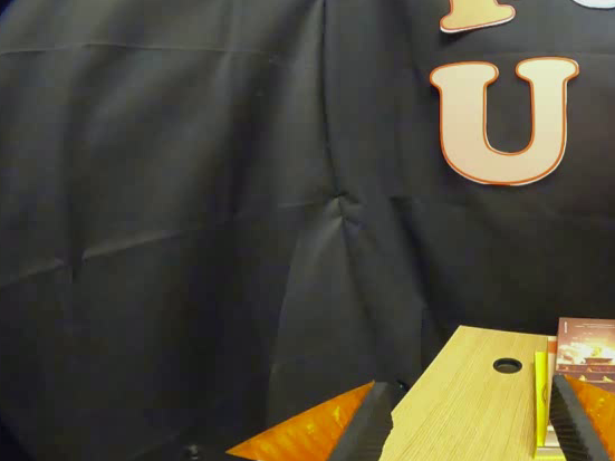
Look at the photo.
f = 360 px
Who's farther from the camera here, the books near (611, 362) or point (192, 303)?
point (192, 303)
Who's farther from the camera here, point (260, 406) or point (546, 118)?
point (260, 406)
Who's farther from the camera here, point (268, 257) or point (568, 154)?
point (268, 257)
What's the camera's distance to point (212, 2)?
61.6 centimeters
In this picture, how far from the camera is point (441, 200)?
77.8 centimeters
